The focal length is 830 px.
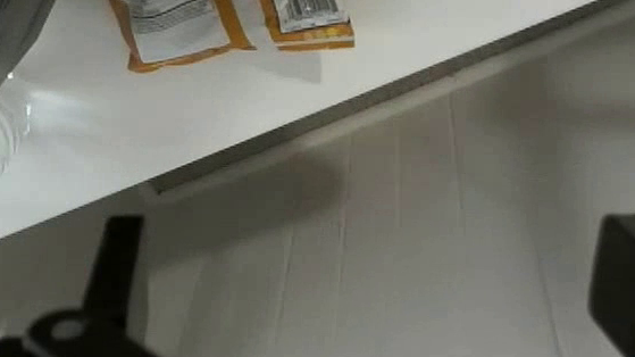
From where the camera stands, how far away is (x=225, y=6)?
1.427ft

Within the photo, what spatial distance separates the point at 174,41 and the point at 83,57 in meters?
0.074

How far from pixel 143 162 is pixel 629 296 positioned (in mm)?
413

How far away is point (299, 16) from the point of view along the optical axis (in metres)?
0.435

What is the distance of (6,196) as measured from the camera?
56.0 centimetres

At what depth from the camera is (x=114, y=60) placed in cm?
48.7

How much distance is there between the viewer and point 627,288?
156 mm

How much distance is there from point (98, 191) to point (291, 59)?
0.171 meters

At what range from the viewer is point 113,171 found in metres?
0.538

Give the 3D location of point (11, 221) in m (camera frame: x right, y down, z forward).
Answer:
(-0.218, 0.031, 0.574)

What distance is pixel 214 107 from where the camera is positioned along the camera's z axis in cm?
50.1

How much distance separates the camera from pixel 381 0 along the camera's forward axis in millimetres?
450

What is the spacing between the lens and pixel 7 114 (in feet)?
1.564

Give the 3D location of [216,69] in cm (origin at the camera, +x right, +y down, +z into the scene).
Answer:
(-6.0, -6.4, 48.3)

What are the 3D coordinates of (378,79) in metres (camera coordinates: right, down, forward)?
(0.034, -0.057, 0.480)
